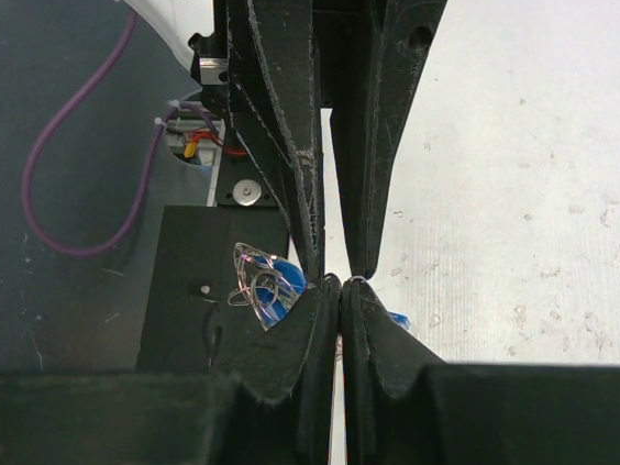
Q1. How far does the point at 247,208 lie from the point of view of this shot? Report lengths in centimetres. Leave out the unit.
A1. 50

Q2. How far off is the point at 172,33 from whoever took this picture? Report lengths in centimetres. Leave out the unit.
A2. 40

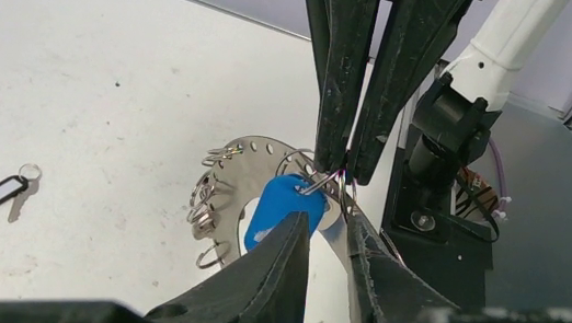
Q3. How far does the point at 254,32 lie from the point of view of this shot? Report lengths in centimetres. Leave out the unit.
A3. 78

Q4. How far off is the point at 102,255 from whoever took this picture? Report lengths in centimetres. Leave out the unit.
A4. 46

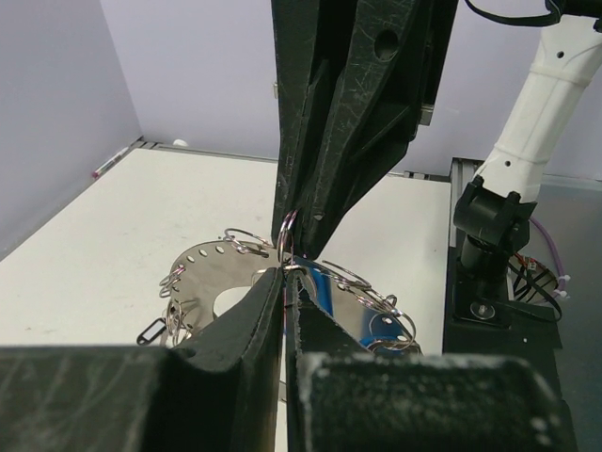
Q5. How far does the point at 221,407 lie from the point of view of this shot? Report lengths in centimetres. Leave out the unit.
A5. 5

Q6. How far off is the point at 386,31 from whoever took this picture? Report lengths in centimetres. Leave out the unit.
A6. 14

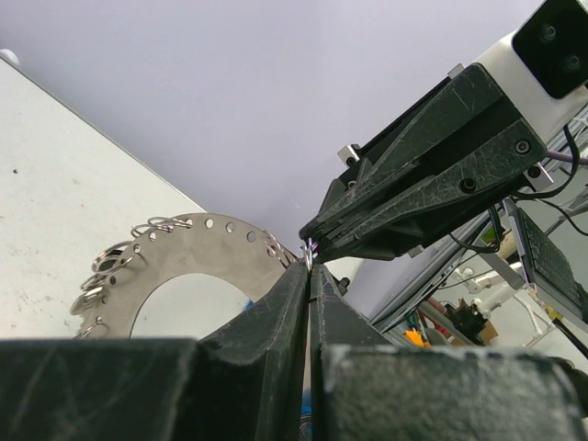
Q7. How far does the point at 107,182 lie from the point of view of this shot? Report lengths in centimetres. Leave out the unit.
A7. 66

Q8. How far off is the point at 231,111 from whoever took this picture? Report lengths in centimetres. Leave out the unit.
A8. 81

